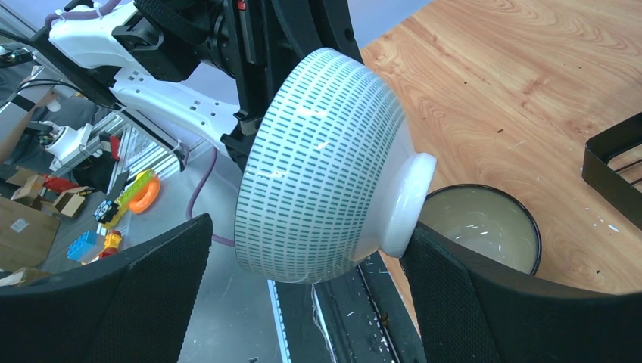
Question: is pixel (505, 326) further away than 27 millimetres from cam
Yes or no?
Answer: Yes.

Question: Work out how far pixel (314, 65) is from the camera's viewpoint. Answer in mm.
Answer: 118 millimetres from the camera.

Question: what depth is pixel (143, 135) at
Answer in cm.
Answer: Depth: 99.2 centimetres.

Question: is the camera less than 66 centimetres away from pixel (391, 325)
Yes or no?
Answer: Yes.

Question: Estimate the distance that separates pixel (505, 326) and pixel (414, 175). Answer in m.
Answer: Around 0.070 metres.

